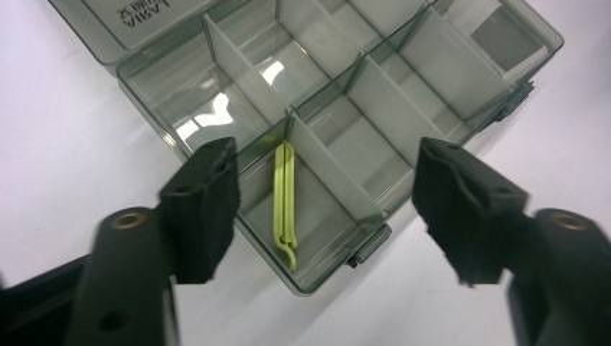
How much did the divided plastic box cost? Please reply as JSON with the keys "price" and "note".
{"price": null, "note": "The photo doesn't show what the box cost, so I can't tell."}
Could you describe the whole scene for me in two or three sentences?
A translucent grey plastic box divided into compartments sits open on a white surface, with a slim yellow-green item lying in one corner compartment. Dark gripper fingers, blurred by being close to the camera, reach in from the left and right. Bright light reflects off the bottom of some of the compartments.
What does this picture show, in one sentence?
It shows a robot or hand-held gripper's dark fingers around an open, see-through compartment box that holds a thin yellow-green item.
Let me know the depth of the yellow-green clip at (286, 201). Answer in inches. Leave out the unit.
6.3
